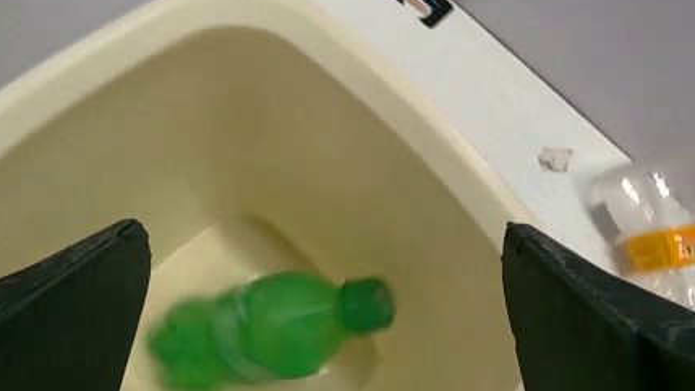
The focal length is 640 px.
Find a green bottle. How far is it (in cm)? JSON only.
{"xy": [277, 328], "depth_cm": 34.9}
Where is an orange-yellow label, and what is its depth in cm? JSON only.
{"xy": [669, 249], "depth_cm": 46.0}
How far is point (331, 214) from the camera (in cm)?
34.0
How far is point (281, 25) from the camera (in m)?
0.24
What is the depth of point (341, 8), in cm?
54.8
